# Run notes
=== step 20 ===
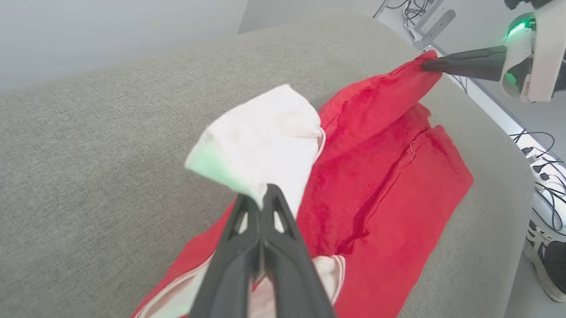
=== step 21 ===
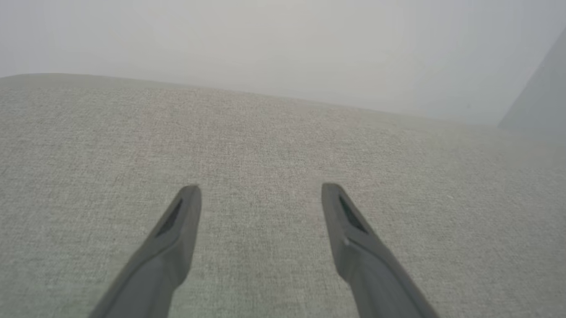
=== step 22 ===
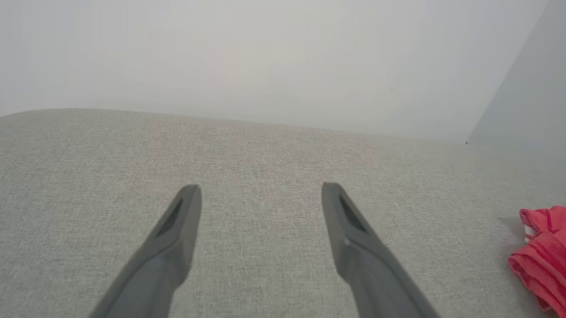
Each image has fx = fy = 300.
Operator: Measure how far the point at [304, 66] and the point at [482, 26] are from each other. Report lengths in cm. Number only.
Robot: 35.8
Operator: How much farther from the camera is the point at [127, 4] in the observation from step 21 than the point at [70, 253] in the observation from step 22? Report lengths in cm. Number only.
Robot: 25.2
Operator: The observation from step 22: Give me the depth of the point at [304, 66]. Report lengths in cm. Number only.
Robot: 58.3
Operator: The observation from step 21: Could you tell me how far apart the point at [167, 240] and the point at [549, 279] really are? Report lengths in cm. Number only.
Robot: 25.0
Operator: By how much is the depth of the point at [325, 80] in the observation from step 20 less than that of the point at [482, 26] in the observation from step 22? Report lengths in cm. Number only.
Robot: 14.4
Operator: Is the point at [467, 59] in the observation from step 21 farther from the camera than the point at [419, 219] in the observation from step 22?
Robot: yes
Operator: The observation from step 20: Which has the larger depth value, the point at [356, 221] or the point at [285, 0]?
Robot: point at [285, 0]
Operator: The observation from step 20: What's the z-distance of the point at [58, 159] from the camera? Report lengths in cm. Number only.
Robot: 23.8
